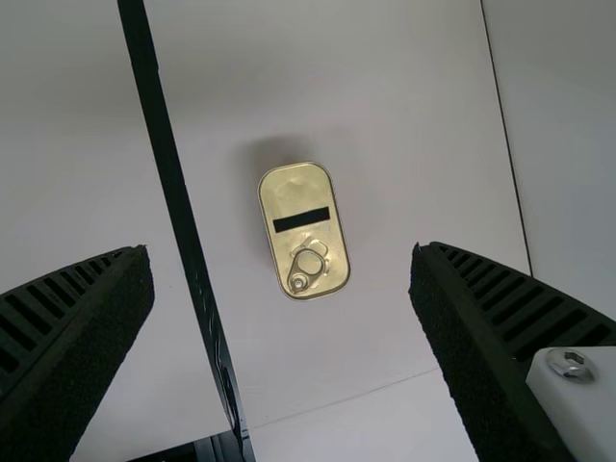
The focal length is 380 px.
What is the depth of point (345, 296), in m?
0.34
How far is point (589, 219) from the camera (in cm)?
30.4
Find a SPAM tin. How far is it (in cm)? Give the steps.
Position in the image: (306, 232)
Opposite edges: (289, 164), (319, 296)
Apparent size = sqrt((319 - 289)**2 + (296 - 164)**2) = 135 px
Physical size ~ 10.0 cm
Depth = focal length * physical size / apparent size = 380 * 10.0 / 135 = 28.1 cm
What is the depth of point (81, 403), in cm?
7.7
